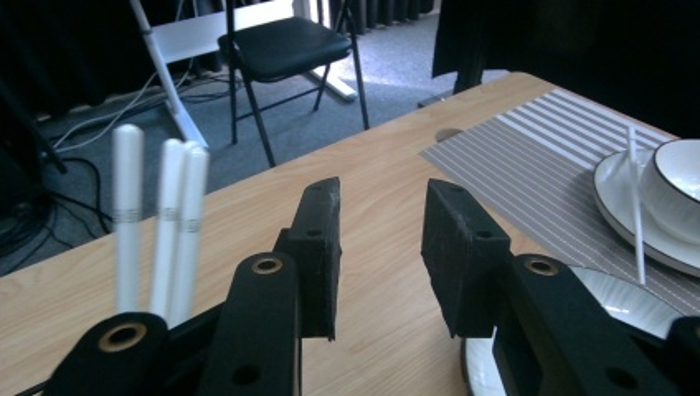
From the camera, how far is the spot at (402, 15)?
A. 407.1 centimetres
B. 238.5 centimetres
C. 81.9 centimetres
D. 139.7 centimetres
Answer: B
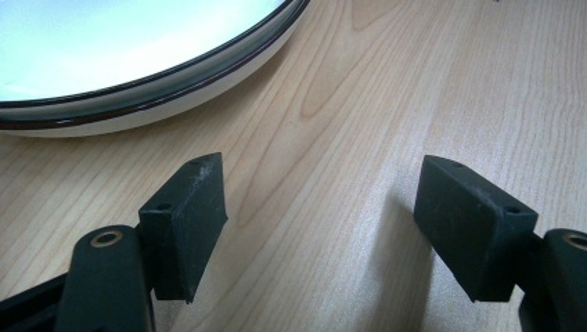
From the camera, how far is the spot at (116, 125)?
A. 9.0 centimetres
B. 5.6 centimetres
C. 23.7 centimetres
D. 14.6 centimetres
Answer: A
